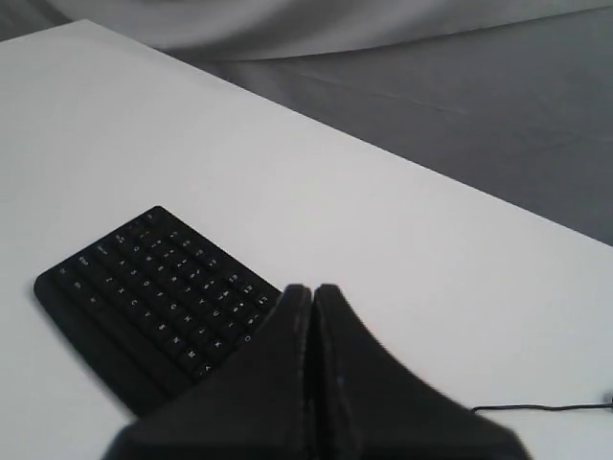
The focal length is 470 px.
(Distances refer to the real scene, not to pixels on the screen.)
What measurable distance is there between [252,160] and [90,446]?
37.9cm

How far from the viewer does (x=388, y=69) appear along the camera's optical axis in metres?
1.096

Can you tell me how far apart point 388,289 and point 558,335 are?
159 millimetres

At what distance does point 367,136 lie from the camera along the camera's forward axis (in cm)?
122.9

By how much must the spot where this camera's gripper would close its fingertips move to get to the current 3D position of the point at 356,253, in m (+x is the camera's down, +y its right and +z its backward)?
(0.012, 0.053, -0.387)

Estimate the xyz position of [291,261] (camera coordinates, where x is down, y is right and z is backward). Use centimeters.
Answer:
(5.3, -1.5, -49.0)

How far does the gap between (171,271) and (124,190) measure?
0.173 metres

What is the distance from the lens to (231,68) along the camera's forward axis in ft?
4.276

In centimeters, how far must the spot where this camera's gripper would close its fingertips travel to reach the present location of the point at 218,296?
30.9

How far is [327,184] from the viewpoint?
59.8 cm

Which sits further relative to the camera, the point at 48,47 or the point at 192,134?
the point at 48,47

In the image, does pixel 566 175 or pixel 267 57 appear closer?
pixel 566 175

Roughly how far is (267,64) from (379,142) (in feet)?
1.234

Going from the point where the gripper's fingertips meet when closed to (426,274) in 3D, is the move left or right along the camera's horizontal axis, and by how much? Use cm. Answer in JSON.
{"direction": "right", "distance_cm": 12.4}

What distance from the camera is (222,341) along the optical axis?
38.4 centimetres

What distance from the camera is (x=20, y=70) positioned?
2.561ft

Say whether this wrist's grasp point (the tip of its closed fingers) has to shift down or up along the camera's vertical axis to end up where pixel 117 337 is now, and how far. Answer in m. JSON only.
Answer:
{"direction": "down", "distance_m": 0.069}

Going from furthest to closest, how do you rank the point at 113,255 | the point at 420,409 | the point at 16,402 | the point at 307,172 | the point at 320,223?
the point at 307,172, the point at 320,223, the point at 113,255, the point at 16,402, the point at 420,409

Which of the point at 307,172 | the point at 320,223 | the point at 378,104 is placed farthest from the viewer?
the point at 378,104

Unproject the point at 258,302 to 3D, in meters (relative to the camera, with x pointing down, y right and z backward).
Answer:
(0.080, -0.042, -0.412)

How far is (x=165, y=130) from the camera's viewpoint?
66.8 centimetres

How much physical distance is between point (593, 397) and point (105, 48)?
2.917ft

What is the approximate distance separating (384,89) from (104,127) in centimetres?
68.3

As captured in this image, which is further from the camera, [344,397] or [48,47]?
[48,47]

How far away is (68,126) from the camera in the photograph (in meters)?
0.658

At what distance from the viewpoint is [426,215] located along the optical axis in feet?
1.853

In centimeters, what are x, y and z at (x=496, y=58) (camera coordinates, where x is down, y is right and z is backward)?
(-30.0, 37.7, -94.1)
